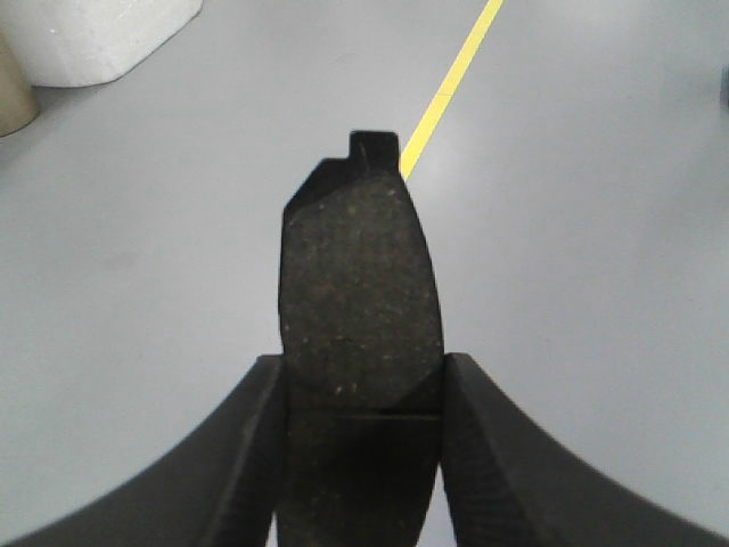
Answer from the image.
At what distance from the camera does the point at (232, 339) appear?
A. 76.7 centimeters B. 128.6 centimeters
B.
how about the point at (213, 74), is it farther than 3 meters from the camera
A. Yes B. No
B.
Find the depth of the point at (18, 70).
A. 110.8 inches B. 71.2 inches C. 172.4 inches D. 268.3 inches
B.
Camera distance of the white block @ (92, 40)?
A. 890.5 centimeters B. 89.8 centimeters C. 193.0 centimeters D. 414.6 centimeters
C.
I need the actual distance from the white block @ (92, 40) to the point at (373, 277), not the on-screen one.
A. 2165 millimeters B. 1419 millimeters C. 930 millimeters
A.
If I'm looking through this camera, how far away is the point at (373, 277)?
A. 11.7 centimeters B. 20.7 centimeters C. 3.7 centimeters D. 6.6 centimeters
A.
